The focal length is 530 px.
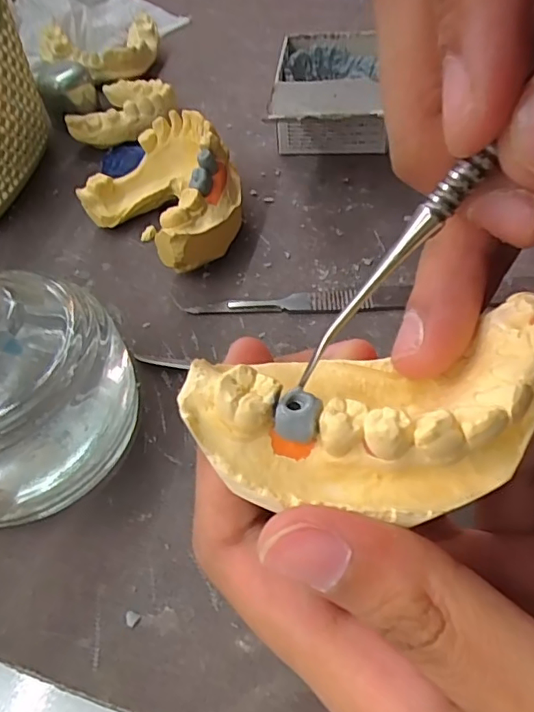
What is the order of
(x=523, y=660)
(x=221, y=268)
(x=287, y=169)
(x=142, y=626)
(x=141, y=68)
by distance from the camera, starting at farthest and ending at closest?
(x=141, y=68), (x=287, y=169), (x=221, y=268), (x=142, y=626), (x=523, y=660)

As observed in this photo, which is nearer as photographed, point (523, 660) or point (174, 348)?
point (523, 660)

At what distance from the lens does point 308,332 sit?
0.654 feet

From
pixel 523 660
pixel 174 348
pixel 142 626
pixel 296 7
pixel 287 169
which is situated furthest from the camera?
pixel 296 7

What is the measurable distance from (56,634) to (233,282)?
0.137 m

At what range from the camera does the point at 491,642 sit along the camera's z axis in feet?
0.251

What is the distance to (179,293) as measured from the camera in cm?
21.6

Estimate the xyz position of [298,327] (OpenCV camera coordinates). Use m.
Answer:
(0.012, -0.011, 0.201)

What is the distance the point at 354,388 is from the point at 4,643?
11.3cm

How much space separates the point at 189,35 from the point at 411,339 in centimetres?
36.8

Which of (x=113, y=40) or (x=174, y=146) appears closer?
(x=174, y=146)

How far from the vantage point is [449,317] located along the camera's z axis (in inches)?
3.47

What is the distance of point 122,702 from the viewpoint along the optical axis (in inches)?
4.92

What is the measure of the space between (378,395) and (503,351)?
0.075ft

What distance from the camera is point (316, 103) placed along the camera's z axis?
200 mm

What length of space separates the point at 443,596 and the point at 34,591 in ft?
0.380

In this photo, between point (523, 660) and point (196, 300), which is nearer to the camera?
point (523, 660)

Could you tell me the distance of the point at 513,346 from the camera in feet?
0.276

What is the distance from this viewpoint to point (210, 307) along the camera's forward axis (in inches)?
8.21

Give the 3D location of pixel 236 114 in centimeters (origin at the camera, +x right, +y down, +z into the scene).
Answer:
(-1.7, -13.8, 30.2)

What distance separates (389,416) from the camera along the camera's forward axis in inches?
3.24

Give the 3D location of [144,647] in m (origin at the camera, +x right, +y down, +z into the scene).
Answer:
(-0.031, 0.074, 0.135)
